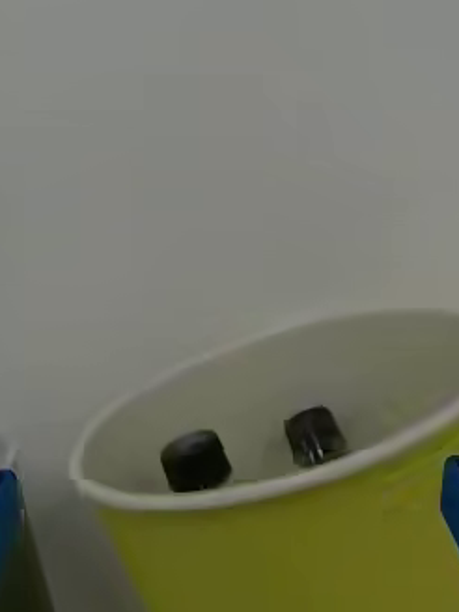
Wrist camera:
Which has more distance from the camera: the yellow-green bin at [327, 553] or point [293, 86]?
Point [293, 86] is the more distant one.
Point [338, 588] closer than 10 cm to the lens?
No
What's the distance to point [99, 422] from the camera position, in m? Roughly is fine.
Estimated at 0.37 m.
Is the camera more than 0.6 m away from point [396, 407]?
No
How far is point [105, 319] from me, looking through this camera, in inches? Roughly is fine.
I'd say 17 in.
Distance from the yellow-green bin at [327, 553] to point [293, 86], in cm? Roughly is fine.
~24 cm
